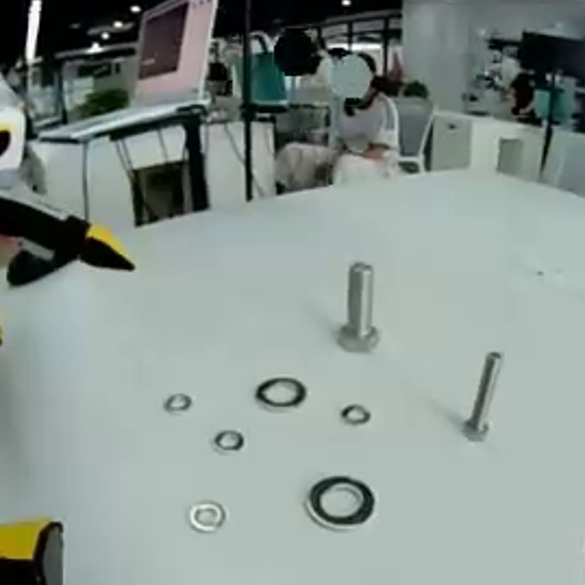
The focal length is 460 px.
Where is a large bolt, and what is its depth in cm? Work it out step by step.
Location: (359, 335)
Endpoints: (358, 264), (358, 351)
Size in the image = 351 − 264 = 87 px
True size ≈ 6.9 cm
Depth = focal length × true size ÷ size in the image = 460 × 6.9 ÷ 87 = 36.5 cm
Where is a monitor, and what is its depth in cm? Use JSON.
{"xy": [175, 29], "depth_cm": 77.5}
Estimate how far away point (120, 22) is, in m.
3.795
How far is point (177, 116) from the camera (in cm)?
72.3
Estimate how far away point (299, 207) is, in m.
0.731
